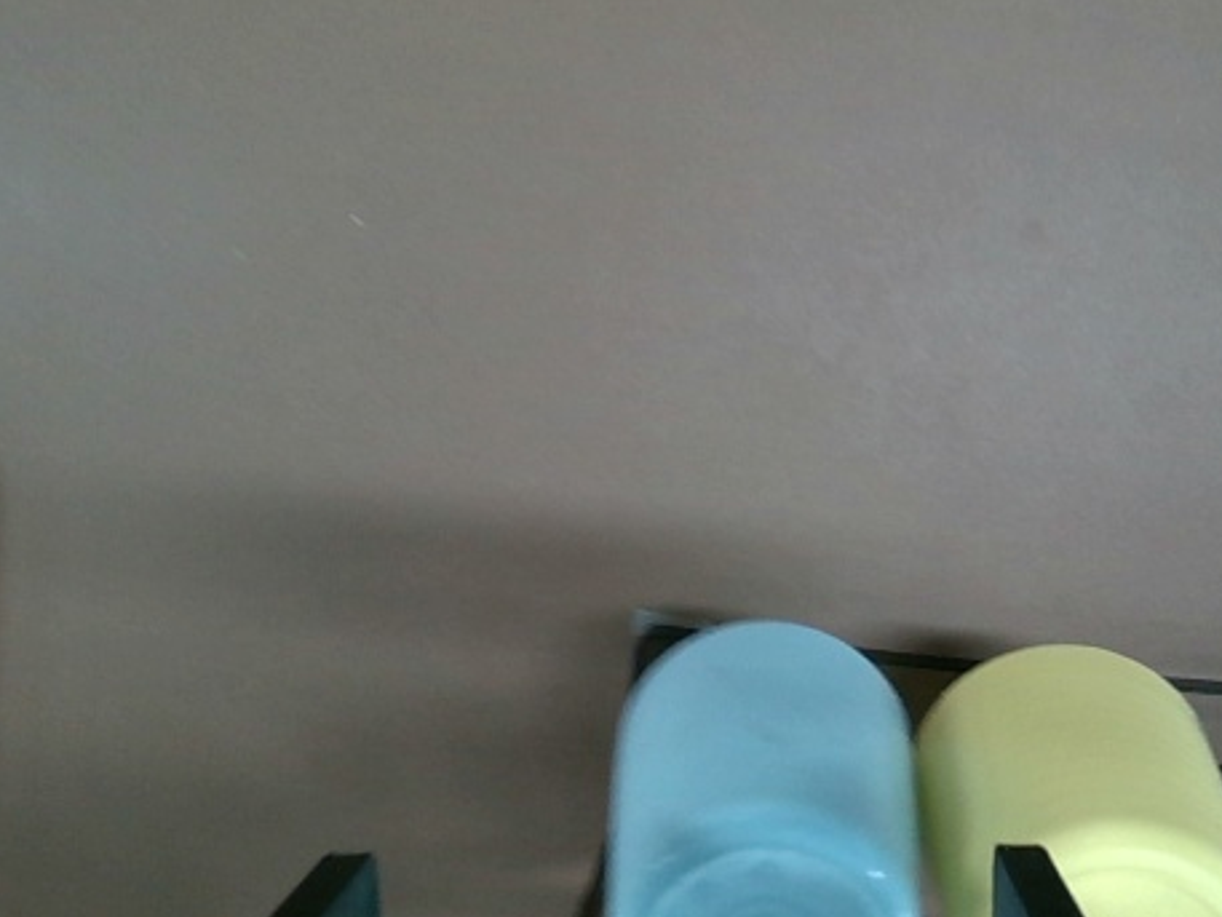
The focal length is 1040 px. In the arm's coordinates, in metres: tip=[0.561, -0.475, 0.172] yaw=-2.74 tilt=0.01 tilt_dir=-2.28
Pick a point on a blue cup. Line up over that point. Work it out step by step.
Blue cup: pixel (768, 848)
Going straight down, the gripper lands at: (698, 815)
Gap right in the picture ≈ 0.012 m
Gap up in the picture ≈ -0.004 m
Picture right, in the arm's axes = (cos(yaw), sin(yaw)) = (cos(-2.74), sin(-2.74)) = (-0.920, -0.391)
Picture up, in the arm's axes = (-sin(yaw), cos(yaw)) = (0.391, -0.920)
Move = gap right · picture right + gap up · picture up = 0.012 · (-0.920, -0.391) + (-0.004) · (0.391, -0.920) = (-0.013, -0.001) m
Target = tip + move = (0.561, -0.475) + (-0.013, -0.001) = (0.548, -0.476) m
Distance to move = √((-0.013)² + (-0.001)²) = 0.013 m
Lined up before moving (within 0.02 m)? 0.013 < 0.02, so yes
